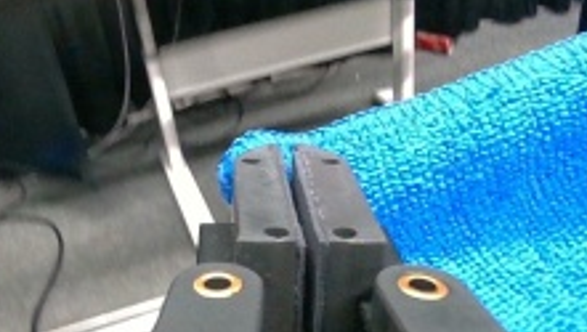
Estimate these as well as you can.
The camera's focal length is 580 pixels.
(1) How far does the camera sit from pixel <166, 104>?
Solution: The depth is 1.53 meters.
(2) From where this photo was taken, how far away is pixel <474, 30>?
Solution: I'd estimate 2.39 meters.
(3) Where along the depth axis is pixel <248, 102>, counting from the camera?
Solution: That's 2.04 meters.
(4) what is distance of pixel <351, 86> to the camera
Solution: The camera is 2.07 meters from pixel <351, 86>.
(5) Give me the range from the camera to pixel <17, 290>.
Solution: I'd estimate 1.34 meters.
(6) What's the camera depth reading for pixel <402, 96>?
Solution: It's roughly 1.81 meters from the lens.
